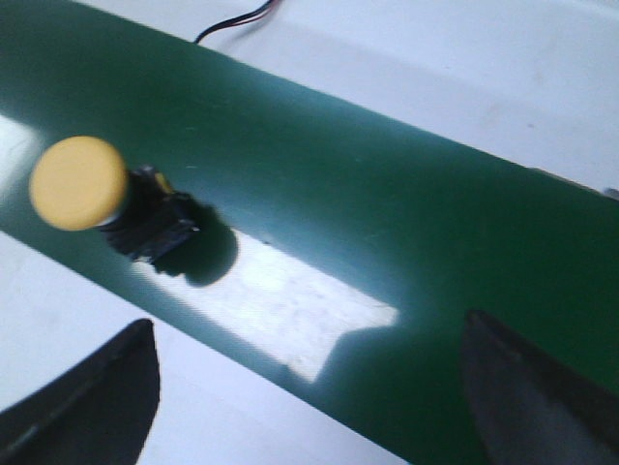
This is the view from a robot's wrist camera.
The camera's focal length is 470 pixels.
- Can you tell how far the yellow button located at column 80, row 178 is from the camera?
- Depth: 18.9 centimeters.
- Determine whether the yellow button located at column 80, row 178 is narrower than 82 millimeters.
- yes
